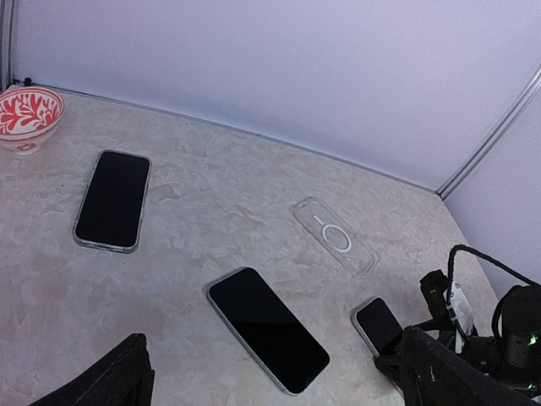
Q: Which way should the end effector shift to line up with the black phone near (374, 321), left or right?
A: The black phone near (374, 321)? right.
Q: What forward advance puts the fingertips level with the black phone near (374, 321)?
A: About 7.8 inches.
Q: L/R offset to the phone case near (90, 244) from the tips?
A: That's 7.5 inches left.
Q: would 5 inches of forward travel leave the gripper short of the phone case near (90, 244)
Yes or no?
A: yes
